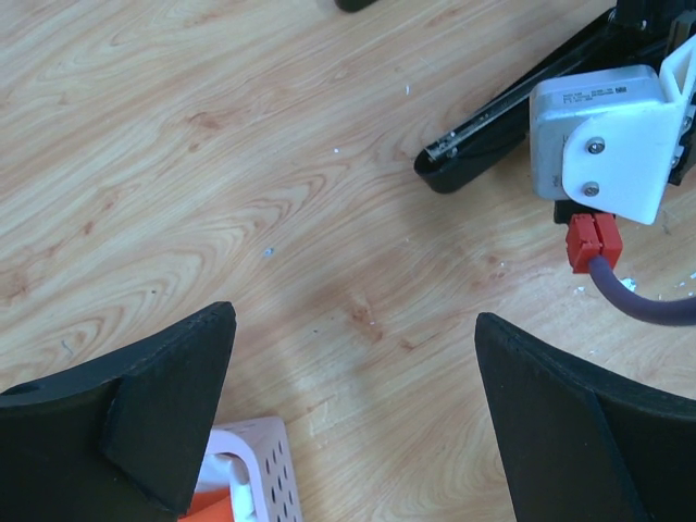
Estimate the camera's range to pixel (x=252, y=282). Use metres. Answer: 0.290 m from the camera.
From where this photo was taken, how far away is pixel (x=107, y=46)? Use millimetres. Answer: It's 316 mm away.
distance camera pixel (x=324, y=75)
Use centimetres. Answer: The depth is 29.8 cm.
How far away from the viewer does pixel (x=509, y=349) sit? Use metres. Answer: It's roughly 0.116 m from the lens.
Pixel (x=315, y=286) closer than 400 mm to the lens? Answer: yes
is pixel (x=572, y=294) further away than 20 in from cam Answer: no
